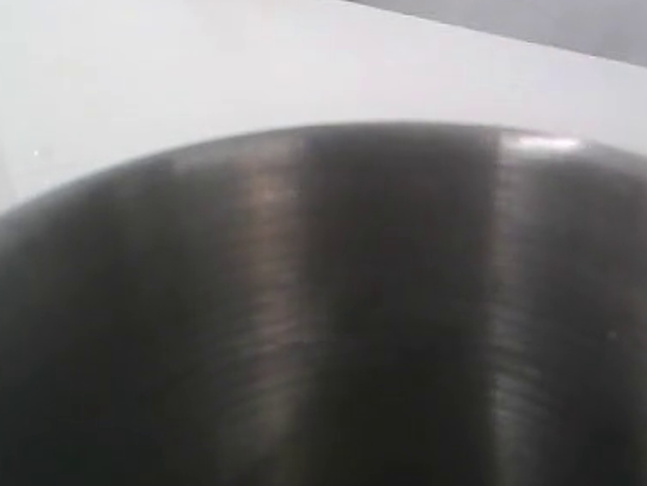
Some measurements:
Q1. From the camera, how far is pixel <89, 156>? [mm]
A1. Approx. 358 millimeters

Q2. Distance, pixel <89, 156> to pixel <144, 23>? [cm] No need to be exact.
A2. Approx. 15 centimeters

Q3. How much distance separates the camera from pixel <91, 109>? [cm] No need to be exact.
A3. Approx. 39 centimeters

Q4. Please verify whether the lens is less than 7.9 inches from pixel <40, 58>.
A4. No

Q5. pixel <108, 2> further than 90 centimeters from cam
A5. No

